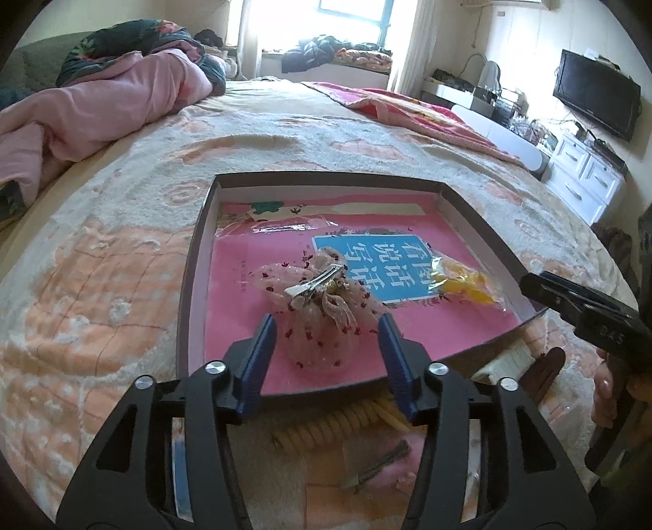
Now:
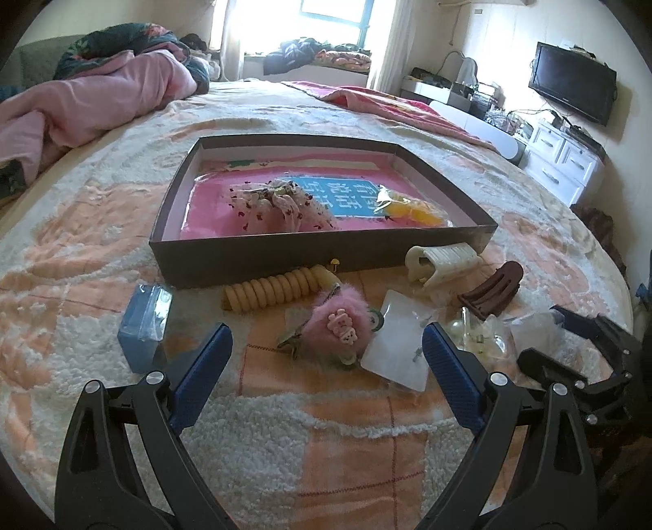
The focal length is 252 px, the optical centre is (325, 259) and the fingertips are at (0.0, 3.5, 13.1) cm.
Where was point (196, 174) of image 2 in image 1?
[215, 225]
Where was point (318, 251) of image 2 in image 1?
[383, 385]
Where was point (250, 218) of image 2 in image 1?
[294, 325]
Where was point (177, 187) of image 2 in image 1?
[195, 257]
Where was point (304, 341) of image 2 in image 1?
[368, 486]
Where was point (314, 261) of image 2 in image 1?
[376, 391]
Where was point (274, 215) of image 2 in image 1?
[326, 326]
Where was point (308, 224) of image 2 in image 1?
[364, 331]
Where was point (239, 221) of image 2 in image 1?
[279, 321]
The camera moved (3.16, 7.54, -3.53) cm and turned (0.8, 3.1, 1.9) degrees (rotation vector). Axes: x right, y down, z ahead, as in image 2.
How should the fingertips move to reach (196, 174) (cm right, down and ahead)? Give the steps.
Same point in image 1: (215, 225)
Lens distortion: too large to triangulate
Estimated depth ≈ 25.8 cm
Right of the camera ≈ -15.2 cm
Down from the camera ≈ -10.1 cm
Offset = (right, down, depth) − fingertips = (-15.2, -10.1, 25.8) − (0.0, 3.5, 13.1) = (-15.2, -13.6, 12.7) cm
Between the fingers? no
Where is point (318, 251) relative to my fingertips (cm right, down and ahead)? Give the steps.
Same point in image 1: (383, 385)
Lens distortion: too large to triangulate
Estimated depth ≈ 15.8 cm
Right of the camera = (x − centre x) × depth ÷ focal length = (318 − 325) × 15.8 ÷ 252 = -0.4 cm
Down from the camera = (y − centre y) × depth ÷ focal length = (251 − 259) × 15.8 ÷ 252 = -0.5 cm
Offset = (right, down, depth) − fingertips = (-0.4, -0.5, 15.8) − (0.0, 3.5, 13.1) = (-0.4, -4.0, 2.7) cm
Between the fingers? no
